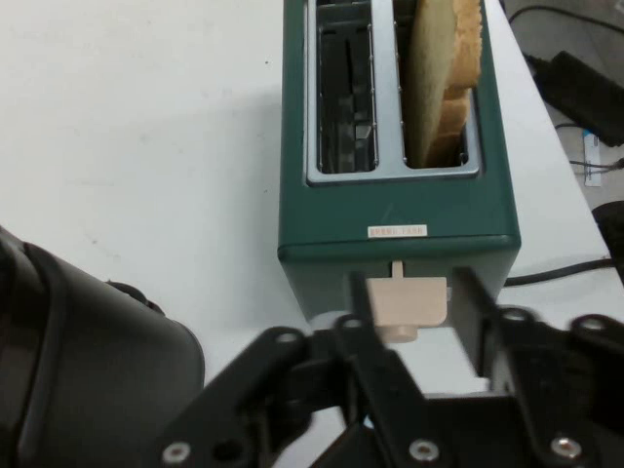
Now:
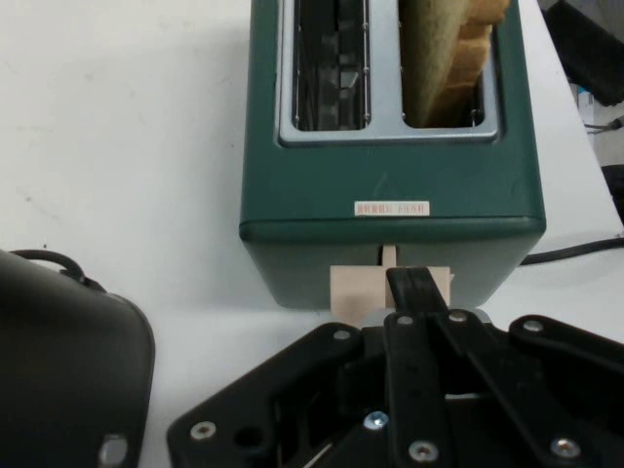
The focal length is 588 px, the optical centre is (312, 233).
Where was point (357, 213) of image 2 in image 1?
[370, 235]
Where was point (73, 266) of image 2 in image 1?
[138, 293]
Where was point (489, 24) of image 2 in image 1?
[468, 88]
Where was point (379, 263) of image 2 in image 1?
[390, 276]
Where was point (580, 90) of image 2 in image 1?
[585, 133]
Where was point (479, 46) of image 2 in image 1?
[461, 104]
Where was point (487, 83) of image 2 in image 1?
[470, 132]
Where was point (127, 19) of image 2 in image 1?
[174, 88]
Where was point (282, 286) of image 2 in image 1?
[312, 303]
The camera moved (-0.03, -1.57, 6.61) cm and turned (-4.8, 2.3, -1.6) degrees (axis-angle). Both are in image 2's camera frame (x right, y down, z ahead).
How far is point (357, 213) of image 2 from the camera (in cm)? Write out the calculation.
In image 1: (370, 235)
Lens distortion: small
Corrected for the turn = (370, 235) rotated by (4.8, -2.3, 1.6) degrees = (347, 187)
Shift in y = 187 - 213 = -26 px
Pixels from centre = 187 - 233 = -46 px
Depth = (focal length × move down - pixels from centre × move ahead) / shift = (588 × (-1.57) - (-46) × 6.61) / (-26) = (-923.16 - (-304.06)) / (-26) = -619.1 / (-26) = 23.8 cm
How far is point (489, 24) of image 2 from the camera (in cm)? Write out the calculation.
In image 1: (468, 88)
Lens distortion: small
Corrected for the turn = (468, 88) rotated by (4.8, -2.3, 1.6) degrees = (451, 40)
Shift in x = 451 - 489 = -38 px
Pixels from centre = 451 - 312 = 139 px
Depth = (focal length × move right - pixels from centre × move ahead) / shift = (588 × (-0.03) - 139 × 6.61) / (-38) = (-17.64 - 918.79) / (-38) = -936.43 / (-38) = 24.6 cm
